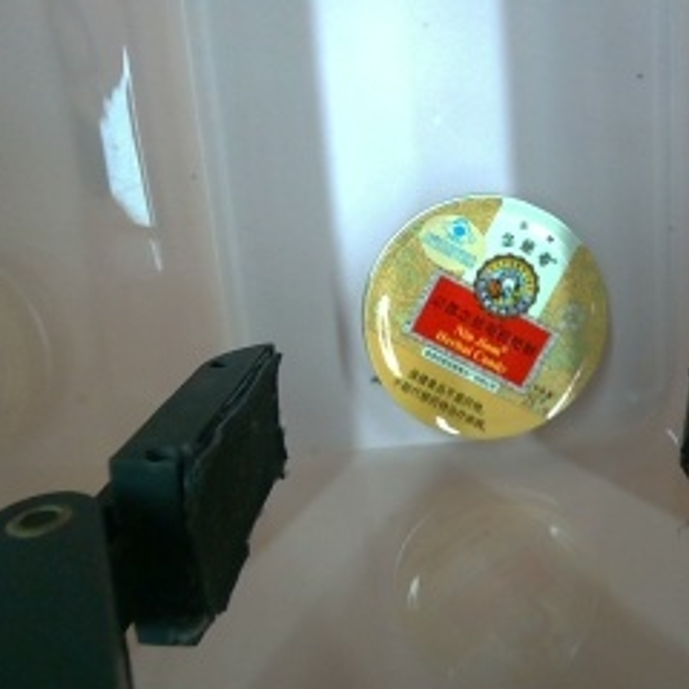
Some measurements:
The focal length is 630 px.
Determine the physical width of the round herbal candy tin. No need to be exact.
68mm.
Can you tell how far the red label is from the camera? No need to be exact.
177mm.
